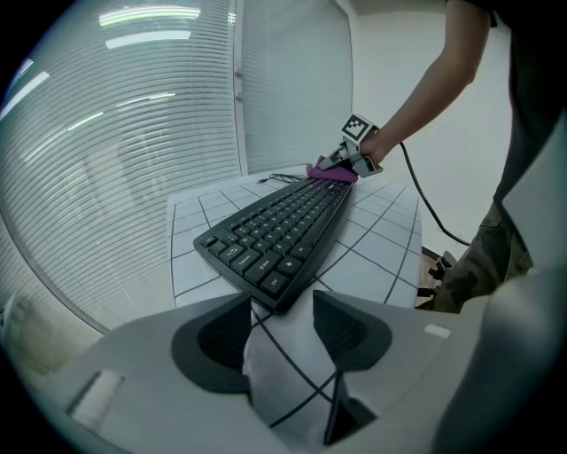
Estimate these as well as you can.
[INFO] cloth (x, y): 330,172
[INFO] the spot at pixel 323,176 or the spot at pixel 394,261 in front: The spot at pixel 394,261.
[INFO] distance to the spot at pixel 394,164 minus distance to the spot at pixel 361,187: 298 millimeters.
